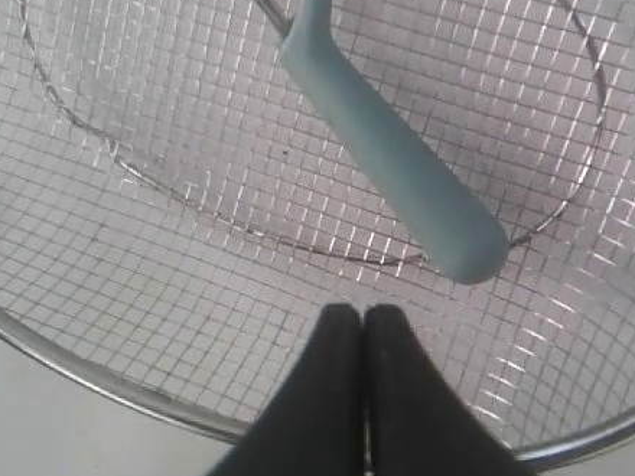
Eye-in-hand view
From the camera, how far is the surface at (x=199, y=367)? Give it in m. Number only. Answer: 0.292
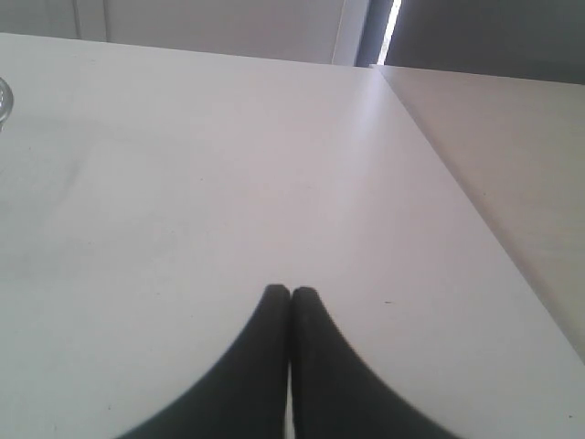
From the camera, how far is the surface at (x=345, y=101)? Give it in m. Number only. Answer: 0.613
